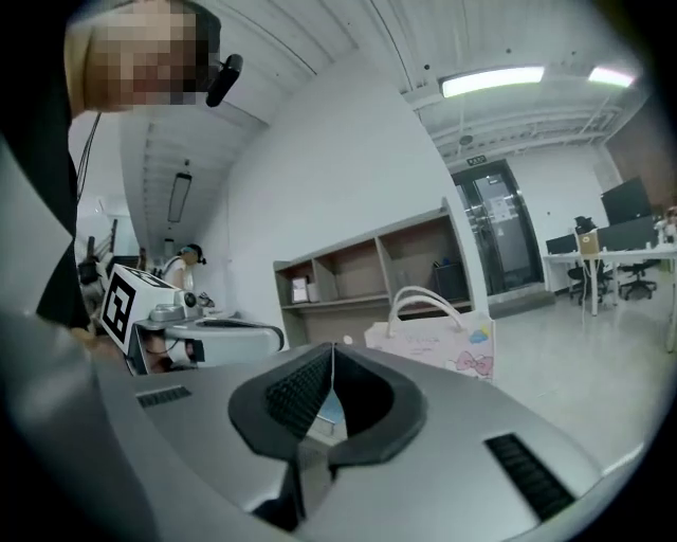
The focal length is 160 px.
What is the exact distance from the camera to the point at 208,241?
2.084 metres

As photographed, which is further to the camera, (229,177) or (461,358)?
(229,177)

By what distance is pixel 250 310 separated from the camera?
1.339 m

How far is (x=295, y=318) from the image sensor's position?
35.98 inches

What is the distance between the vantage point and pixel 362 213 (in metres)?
0.724

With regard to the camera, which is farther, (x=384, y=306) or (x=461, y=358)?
(x=384, y=306)

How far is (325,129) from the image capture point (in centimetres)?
82.2

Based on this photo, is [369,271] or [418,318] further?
[369,271]

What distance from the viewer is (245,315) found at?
4.583ft

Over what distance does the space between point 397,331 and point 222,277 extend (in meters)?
2.082

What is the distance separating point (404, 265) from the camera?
61.9 cm

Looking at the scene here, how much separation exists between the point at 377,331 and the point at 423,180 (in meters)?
0.612

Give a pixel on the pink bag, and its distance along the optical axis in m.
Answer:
(432, 337), 0.360 m

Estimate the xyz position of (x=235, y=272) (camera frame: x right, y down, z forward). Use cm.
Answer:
(-107.4, 4.8, 149.6)

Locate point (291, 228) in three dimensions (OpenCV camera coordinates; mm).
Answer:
(-302, -257, 988)

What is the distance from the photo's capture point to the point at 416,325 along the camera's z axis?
15.53 inches

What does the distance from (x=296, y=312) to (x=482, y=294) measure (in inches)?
36.44

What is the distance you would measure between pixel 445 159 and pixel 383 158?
103.92 inches
